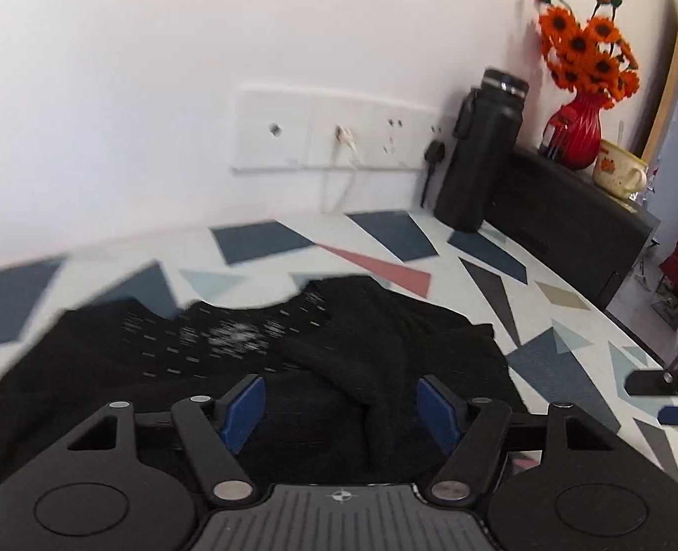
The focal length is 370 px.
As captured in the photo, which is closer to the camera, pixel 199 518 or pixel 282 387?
pixel 199 518

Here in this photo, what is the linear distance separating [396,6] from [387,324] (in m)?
0.39

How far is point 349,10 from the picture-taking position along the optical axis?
35.3 cm

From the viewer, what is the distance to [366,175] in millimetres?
509

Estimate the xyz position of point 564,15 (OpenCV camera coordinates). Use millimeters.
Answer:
(359, -425, 407)

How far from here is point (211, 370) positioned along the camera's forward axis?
0.749ft

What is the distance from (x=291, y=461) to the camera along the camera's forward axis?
0.601 ft

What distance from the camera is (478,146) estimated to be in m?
0.49

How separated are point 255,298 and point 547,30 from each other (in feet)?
2.02

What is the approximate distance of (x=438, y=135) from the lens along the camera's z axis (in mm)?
535

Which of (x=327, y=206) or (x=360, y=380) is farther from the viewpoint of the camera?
(x=327, y=206)

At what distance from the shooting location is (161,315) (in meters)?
0.28

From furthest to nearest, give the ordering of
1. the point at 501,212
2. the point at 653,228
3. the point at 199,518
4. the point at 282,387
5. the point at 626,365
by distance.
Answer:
the point at 501,212 > the point at 653,228 > the point at 626,365 > the point at 282,387 > the point at 199,518

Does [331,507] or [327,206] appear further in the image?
[327,206]

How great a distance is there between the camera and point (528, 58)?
0.54m

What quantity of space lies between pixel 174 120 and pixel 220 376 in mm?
262

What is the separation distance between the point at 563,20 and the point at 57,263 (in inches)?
30.06

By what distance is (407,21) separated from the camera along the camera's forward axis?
397 millimetres

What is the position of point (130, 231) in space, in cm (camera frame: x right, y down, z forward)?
(-22.8, -5.0, 36.0)

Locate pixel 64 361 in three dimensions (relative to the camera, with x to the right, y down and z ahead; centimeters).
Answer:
(-18.7, 5.6, 19.7)

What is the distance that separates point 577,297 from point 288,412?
45.6 centimetres

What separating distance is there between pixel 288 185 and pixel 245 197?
5.7cm

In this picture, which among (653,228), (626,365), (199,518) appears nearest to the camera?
(199,518)
